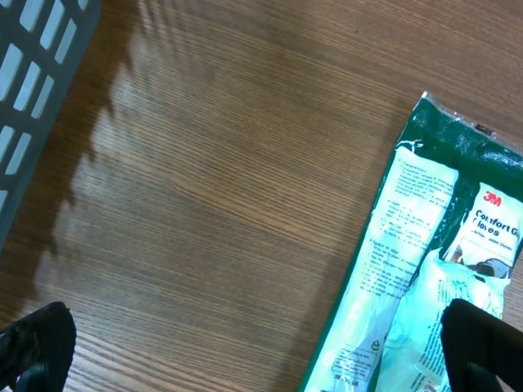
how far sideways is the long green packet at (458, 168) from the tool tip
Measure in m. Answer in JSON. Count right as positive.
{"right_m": 0.16}
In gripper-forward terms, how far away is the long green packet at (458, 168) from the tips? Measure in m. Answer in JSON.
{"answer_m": 0.19}
